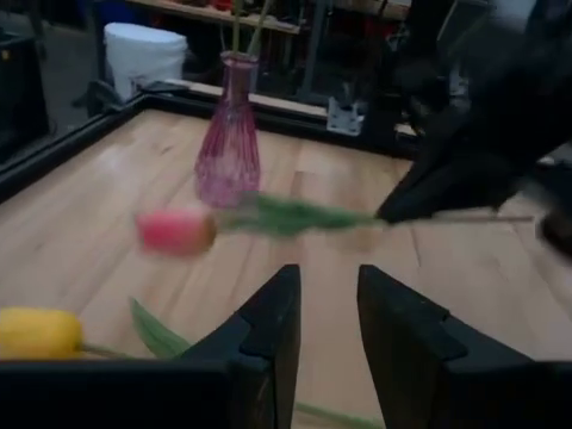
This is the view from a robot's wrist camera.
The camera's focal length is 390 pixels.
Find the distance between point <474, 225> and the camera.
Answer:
45.5 cm.
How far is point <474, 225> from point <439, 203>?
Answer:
22.7 cm.
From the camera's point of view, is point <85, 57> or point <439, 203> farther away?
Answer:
Point <85, 57>.
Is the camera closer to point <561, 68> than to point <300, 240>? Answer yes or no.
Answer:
Yes.
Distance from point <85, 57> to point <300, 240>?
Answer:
375.7 cm.
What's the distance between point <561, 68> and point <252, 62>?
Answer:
24.0 cm.
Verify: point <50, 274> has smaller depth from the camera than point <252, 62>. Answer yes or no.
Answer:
Yes.
